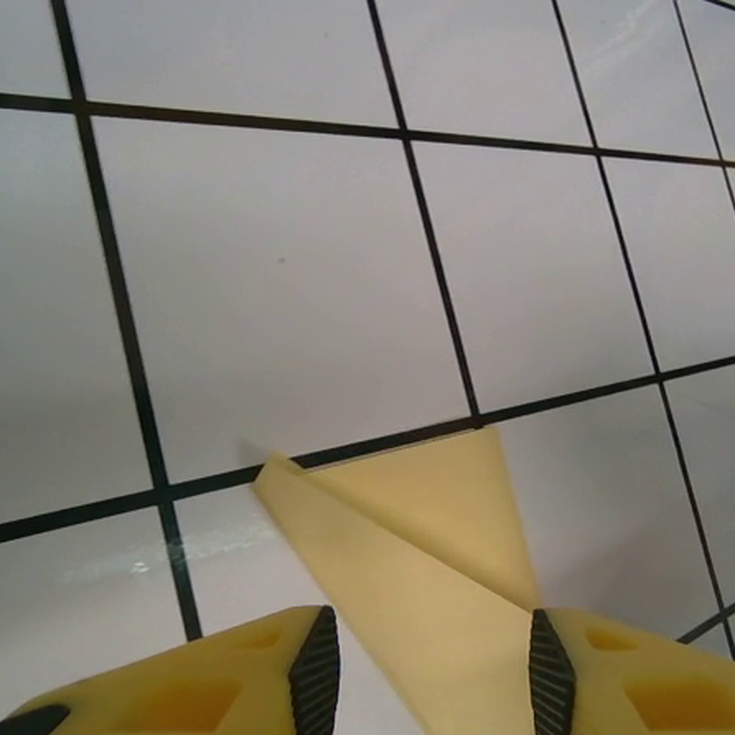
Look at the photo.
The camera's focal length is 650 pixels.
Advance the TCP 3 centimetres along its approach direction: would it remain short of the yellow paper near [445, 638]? Yep
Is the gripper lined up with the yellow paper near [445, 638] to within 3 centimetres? Nope
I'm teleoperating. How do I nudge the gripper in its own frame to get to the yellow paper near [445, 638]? 0.4 centimetres to the right, 7.6 centimetres down, 7.1 centimetres forward
